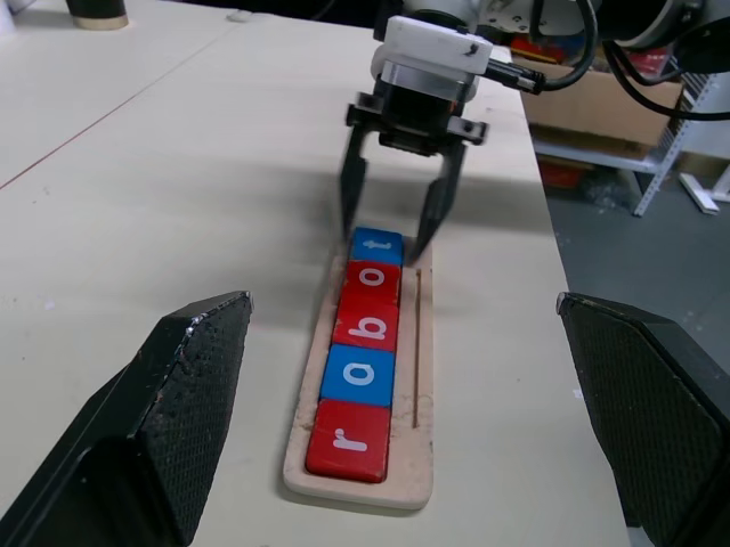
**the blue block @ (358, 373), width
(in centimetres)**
Approximately 3.3cm.

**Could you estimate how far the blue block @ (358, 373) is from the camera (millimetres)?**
Depth: 221mm.

